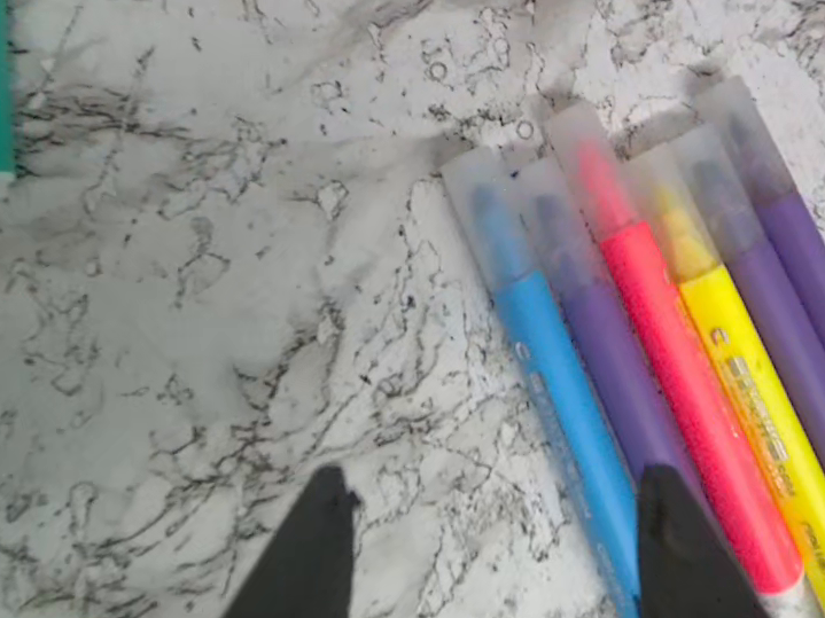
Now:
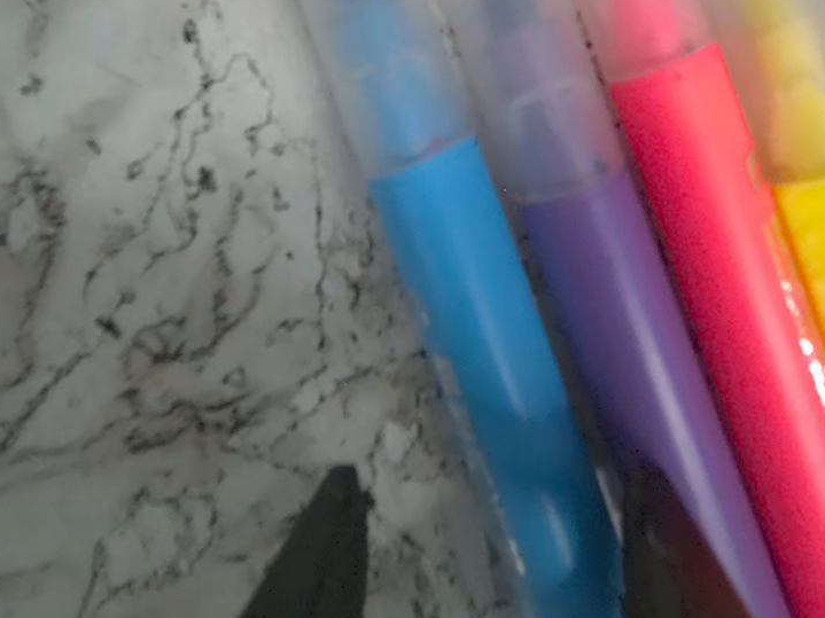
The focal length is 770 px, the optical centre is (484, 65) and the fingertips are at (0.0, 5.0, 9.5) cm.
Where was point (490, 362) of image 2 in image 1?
[558, 383]
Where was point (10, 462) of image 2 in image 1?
[318, 455]
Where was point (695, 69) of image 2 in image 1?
[635, 231]
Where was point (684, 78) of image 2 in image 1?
[630, 236]
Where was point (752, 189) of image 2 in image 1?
[667, 286]
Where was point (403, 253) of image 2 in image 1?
[512, 329]
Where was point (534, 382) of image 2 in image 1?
[578, 392]
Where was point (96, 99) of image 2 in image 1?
[359, 265]
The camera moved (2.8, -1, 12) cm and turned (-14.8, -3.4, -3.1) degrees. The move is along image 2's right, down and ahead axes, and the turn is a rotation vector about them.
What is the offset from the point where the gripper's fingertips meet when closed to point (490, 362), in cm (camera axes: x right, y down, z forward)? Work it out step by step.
Same point in image 1: (558, 383)
Lens distortion: small, but non-square pixels can throw off triangulation
Estimated depth ≈ 9.3 cm
Right of the camera ≈ 0.1 cm
Down from the camera ≈ 3.4 cm
From the fingertips = (right, down, depth) - fingertips = (0.1, 3.4, 9.3) - (0.0, 5.0, 9.5) = (0.1, -1.6, -0.2) cm
Is that point where the fingertips would close? maybe
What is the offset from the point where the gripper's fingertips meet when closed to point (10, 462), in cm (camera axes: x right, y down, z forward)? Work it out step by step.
Same point in image 1: (318, 455)
Lens distortion: small
With the camera's turn undone = (318, 455) rotated by (14.8, 3.4, 3.1) degrees = (364, 220)
Disparity in x = 364 - 10 = 354 px
Pixels from centre = 364 - 484 = -120 px
Depth = (focal length × move right - pixels from centre × move ahead) / disparity = (770 × 2.8 - (-120) × 12) / 354 = (2156 - (-1440)) / 354 = 3596 / 354 = 10.2 cm
Right of the camera ≈ -6.3 cm
Down from the camera ≈ 4.9 cm
From the fingertips = (right, down, depth) - fingertips = (-6.3, 4.9, 10.2) - (0.0, 5.0, 9.5) = (-6.3, -0.1, 0.7) cm
Is that point where the fingertips would close? no
